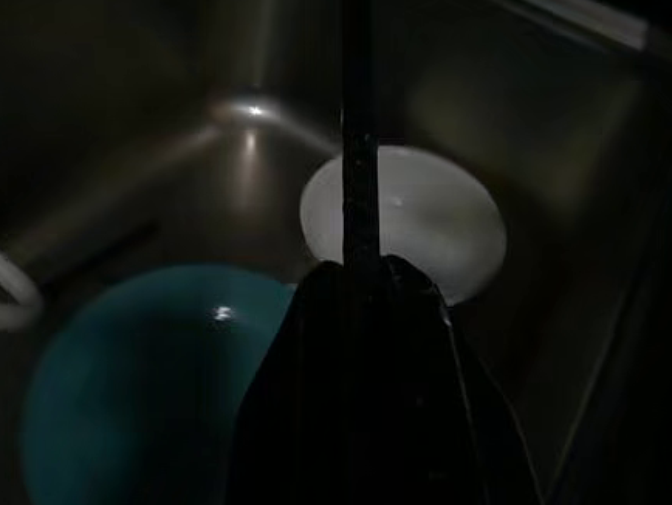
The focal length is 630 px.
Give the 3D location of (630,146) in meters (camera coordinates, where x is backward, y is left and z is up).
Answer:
(-0.396, -0.182, 0.066)

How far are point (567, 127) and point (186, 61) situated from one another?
0.287m

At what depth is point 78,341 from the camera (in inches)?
15.29

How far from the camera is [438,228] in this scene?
481 mm

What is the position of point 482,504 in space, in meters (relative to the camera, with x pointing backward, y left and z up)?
(-0.065, -0.014, -0.025)

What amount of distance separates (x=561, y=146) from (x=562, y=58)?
6.2 centimetres

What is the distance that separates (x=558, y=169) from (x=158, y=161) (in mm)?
303

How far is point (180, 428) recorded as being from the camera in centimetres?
37.8

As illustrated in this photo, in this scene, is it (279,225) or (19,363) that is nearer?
(19,363)

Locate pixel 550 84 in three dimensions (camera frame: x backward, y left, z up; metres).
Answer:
(-0.417, -0.141, 0.111)

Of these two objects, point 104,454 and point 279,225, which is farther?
point 279,225

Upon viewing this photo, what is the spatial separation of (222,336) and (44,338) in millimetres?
115

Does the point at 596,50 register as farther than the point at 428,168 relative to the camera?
No

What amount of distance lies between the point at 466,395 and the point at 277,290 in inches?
14.06

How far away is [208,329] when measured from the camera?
1.371 feet

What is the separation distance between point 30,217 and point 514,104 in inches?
13.66

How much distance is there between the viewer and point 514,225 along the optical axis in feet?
1.592

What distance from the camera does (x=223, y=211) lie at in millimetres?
497

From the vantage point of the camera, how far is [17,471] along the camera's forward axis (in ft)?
1.163

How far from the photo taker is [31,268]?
42.8 cm

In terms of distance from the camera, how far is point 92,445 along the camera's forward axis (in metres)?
0.359
